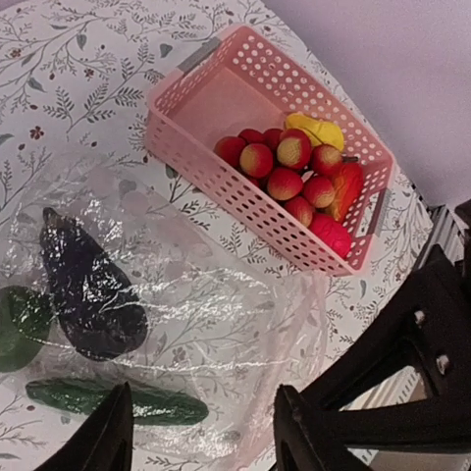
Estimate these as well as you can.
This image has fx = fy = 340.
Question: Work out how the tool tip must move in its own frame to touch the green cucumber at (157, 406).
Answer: Approximately 4.3 centimetres left, 18.2 centimetres down and 12.2 centimetres forward.

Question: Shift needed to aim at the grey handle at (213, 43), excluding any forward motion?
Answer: Needs 1.0 centimetres right and 13.4 centimetres up to point at the grey handle at (213, 43).

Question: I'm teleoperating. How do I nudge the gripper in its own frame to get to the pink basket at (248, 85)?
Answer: Using the gripper's own axes, the move from the fingertips to the pink basket at (248, 85) is 6.4 centimetres right, 8.3 centimetres up and 43.7 centimetres forward.

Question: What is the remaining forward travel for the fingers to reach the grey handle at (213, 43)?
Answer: Estimated 34.2 centimetres.

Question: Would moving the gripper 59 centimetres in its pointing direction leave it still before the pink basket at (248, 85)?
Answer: no

